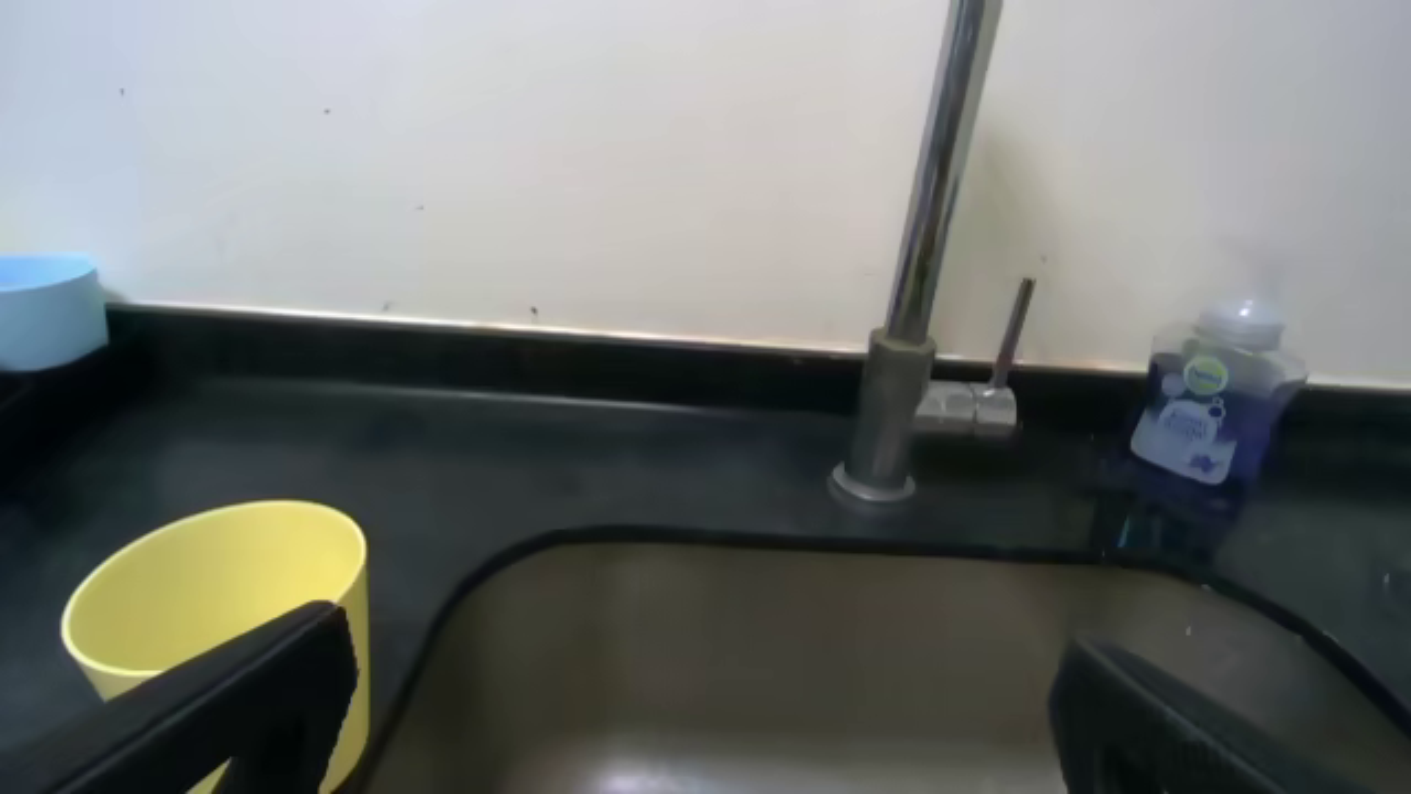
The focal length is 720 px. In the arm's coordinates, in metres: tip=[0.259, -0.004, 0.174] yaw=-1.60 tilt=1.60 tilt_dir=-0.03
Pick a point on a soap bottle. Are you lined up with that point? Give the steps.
Soap bottle: at (1222, 376)
Going straight down, the gripper lands: below the image
Offset right in the image ≈ 0.303 m
Offset up in the image ≈ 0.317 m
Image right, in the arm's axes = (cos(yaw), sin(yaw)) = (cos(-1.60), sin(-1.60)) = (-0.029, -1.000)
Image up, in the arm's axes = (-sin(yaw), cos(yaw)) = (1.000, -0.029)
Move = offset right × image right + offset up × image up = 0.303 × (-0.029, -1.000) + 0.317 × (1.000, -0.029) = (0.308, -0.312) m
Target = tip + move = (0.259, -0.004) + (0.308, -0.312) = (0.567, -0.316) m
Length of the move = √(0.308² + (-0.312)²) = 0.438 m
Lined up (within 0.02 m)? 0.438 ≥ 0.02, so no
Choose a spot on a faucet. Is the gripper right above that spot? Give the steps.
Faucet: at (909, 404)
Going straight down, the gripper lands: below the image
Offset right in the image ≈ 0.112 m
Offset up in the image ≈ 0.284 m
Image right, in the arm's axes = (cos(yaw), sin(yaw)) = (cos(-1.60), sin(-1.60)) = (-0.029, -1.000)
Image up, in the arm's axes = (-sin(yaw), cos(yaw)) = (1.000, -0.029)
Move = offset right × image right + offset up × image up = 0.112 × (-0.029, -1.000) + 0.284 × (1.000, -0.029) = (0.281, -0.120) m
Target = tip + move = (0.259, -0.004) + (0.281, -0.120) = (0.540, -0.124) m
Length of the move = √(0.281² + (-0.120)²) = 0.306 m
Lined up (within 0.02 m)? 0.306 ≥ 0.02, so no
